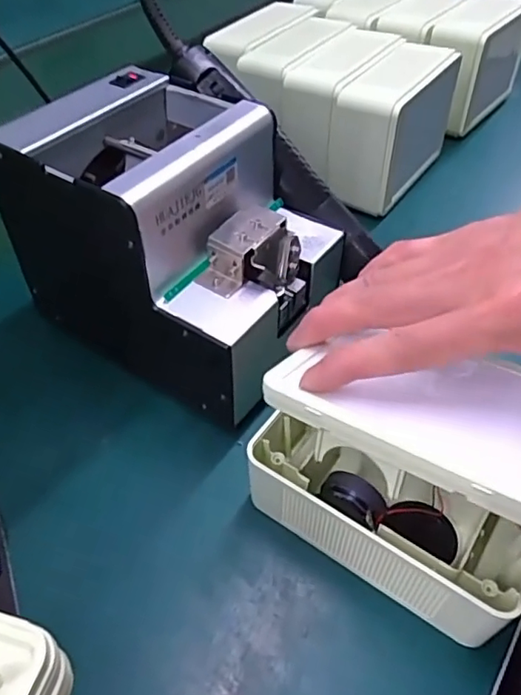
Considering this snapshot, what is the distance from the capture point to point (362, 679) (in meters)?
0.27

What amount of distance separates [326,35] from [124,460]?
43.6 centimetres

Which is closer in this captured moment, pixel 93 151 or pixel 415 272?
pixel 415 272

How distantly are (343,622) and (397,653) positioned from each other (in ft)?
0.09

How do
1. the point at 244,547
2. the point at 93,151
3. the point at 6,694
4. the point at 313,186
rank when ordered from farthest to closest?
the point at 313,186
the point at 93,151
the point at 244,547
the point at 6,694

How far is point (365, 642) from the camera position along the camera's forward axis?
279mm

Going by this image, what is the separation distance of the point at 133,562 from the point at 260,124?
0.849 ft

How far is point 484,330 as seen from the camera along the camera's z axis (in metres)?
0.24

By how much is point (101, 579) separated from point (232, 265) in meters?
0.18

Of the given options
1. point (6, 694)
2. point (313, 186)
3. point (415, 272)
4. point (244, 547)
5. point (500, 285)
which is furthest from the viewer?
point (313, 186)

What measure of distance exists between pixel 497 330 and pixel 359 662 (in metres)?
0.17

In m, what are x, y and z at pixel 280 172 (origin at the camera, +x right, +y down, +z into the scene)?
(0.013, -0.117, 0.382)

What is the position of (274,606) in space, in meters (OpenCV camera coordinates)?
(0.007, 0.131, 0.288)

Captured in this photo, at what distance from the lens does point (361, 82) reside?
1.532ft

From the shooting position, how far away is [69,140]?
0.33 m

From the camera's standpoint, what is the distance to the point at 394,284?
270 millimetres

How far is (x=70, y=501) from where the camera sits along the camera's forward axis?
0.32 metres

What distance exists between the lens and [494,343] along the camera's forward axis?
237 millimetres

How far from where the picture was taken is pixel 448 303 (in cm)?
25.1

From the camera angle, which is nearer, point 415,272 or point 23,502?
point 415,272

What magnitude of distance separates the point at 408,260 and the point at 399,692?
0.663ft

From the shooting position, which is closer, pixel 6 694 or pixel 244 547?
pixel 6 694

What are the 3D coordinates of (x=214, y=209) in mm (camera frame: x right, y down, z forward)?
(-26, -80, 327)
